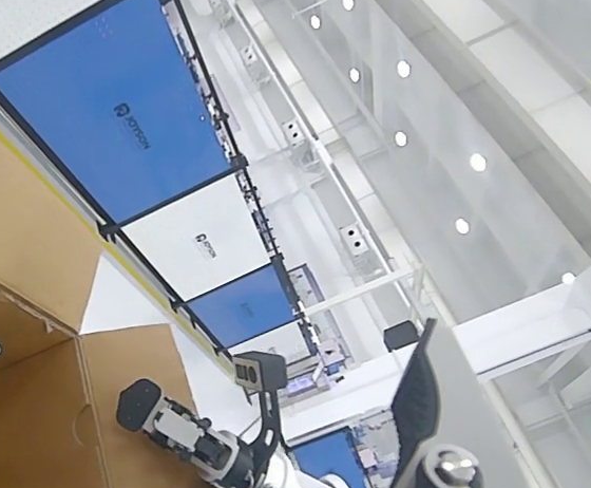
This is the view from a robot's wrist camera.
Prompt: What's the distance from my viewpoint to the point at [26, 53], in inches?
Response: 91.4 inches

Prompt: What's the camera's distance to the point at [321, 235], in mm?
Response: 7033 millimeters

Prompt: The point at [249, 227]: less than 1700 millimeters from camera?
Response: no

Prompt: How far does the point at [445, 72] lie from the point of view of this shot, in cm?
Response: 620.2 centimeters

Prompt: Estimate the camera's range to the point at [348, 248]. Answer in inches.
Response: 279.6 inches

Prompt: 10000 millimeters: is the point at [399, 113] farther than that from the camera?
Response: no

